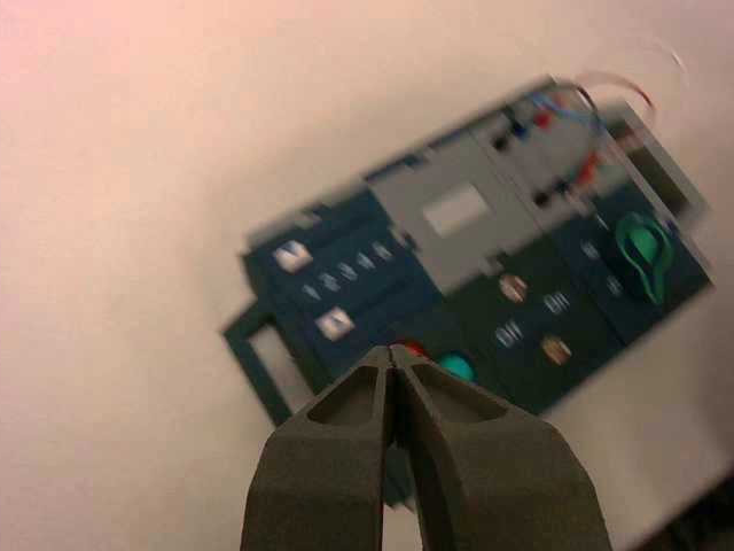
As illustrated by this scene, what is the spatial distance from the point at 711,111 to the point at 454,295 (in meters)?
0.428

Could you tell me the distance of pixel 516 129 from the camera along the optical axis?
40.9cm

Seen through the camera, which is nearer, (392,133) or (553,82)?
(553,82)

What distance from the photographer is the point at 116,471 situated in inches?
14.68

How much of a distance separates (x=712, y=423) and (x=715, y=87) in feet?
1.238

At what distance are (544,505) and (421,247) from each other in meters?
0.305

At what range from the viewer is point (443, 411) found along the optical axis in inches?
3.75

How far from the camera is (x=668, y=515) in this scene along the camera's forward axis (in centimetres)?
42.8

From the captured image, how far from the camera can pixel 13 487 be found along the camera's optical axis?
1.179 feet

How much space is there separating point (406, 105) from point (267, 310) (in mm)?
278

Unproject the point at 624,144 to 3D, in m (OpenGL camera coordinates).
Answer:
(0.220, 0.113, -0.427)

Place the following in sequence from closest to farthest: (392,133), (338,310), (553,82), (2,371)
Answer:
(338,310), (2,371), (553,82), (392,133)

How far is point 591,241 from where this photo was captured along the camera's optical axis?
39.2 cm

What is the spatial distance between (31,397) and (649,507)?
0.517 metres

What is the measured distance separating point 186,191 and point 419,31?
299mm

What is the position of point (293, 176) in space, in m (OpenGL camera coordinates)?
(-0.069, 0.093, -0.463)

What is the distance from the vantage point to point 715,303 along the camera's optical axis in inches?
19.35

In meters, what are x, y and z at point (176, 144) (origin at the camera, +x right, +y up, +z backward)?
(-0.176, 0.121, -0.454)

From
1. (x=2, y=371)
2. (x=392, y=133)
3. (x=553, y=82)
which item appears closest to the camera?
(x=2, y=371)

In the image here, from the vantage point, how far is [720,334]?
48.3 centimetres

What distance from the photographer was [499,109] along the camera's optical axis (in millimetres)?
414

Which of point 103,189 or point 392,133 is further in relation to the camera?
point 392,133

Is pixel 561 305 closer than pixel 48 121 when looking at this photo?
Yes
